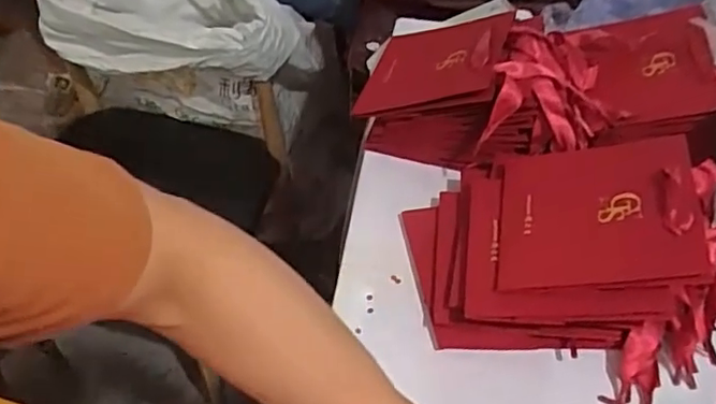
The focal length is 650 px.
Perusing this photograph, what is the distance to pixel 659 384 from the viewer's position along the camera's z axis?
50.2 centimetres

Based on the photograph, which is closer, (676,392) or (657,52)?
(676,392)

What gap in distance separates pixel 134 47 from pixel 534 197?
2.822ft

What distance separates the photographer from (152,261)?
27.5 cm

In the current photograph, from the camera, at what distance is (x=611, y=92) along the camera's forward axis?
24.97 inches

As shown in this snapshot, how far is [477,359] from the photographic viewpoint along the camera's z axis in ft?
1.722

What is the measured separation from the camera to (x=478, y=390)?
0.522 m

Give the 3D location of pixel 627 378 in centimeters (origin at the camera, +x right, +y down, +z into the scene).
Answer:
(20.3, 13.3, 49.7)

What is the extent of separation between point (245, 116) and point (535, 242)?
2.979 feet

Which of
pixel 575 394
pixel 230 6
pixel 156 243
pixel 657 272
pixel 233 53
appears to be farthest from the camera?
pixel 230 6

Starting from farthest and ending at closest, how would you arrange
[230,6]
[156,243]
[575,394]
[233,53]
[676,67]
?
[230,6], [233,53], [676,67], [575,394], [156,243]

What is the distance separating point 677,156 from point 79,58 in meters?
1.052

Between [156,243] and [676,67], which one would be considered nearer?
[156,243]

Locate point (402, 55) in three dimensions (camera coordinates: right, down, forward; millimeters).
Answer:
(46, -155, 697)

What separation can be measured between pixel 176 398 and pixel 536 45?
3.814 ft

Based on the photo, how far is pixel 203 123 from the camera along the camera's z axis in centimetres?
136.6

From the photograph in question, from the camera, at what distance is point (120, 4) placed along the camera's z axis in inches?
51.30

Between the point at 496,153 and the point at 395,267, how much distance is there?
0.491 feet

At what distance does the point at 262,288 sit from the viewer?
314 millimetres

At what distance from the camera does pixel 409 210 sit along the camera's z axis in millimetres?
608

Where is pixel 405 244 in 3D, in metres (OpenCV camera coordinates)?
(0.042, 0.038, 0.588)

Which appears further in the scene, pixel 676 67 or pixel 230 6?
pixel 230 6

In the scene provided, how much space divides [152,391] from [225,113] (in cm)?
65.3
